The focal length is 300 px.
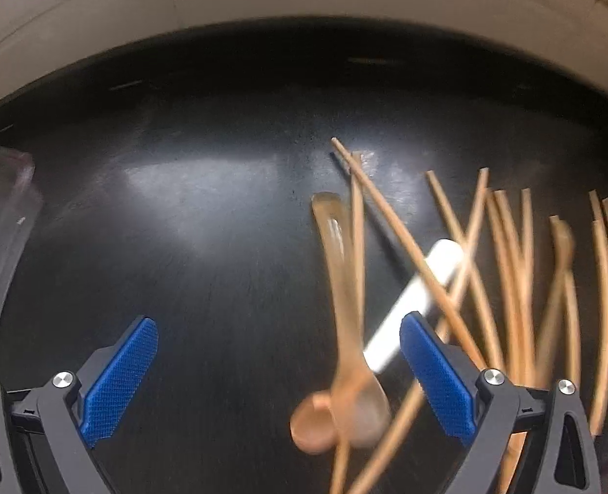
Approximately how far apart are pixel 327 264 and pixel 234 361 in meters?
0.09

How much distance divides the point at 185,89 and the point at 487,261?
33.7cm

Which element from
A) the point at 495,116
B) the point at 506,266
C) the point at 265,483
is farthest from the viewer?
the point at 495,116

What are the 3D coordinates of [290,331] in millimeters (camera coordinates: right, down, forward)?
(-8, 54, 188)

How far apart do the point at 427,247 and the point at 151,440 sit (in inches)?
9.46

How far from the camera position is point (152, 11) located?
20.1 centimetres

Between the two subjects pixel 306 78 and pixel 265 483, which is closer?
pixel 265 483

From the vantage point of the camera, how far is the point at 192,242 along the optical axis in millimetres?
210

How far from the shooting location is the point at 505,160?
9.80 inches

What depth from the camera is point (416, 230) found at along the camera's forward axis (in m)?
0.22

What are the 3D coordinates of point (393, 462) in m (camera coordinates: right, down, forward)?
(0.062, 0.141, 0.153)

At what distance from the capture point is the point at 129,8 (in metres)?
0.19

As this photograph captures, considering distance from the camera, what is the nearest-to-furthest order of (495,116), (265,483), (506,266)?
(265,483) → (506,266) → (495,116)

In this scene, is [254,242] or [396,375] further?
[254,242]

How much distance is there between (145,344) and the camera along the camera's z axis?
10.0cm

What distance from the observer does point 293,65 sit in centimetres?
28.9

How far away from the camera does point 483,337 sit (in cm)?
18.0

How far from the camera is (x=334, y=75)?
11.16 inches

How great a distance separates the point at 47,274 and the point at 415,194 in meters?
0.33

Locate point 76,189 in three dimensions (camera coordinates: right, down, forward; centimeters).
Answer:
(-22.4, -5.6, 23.1)

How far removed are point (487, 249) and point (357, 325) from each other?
12.4cm

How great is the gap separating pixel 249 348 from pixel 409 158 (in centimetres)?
20.0

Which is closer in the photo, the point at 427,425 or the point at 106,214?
the point at 427,425
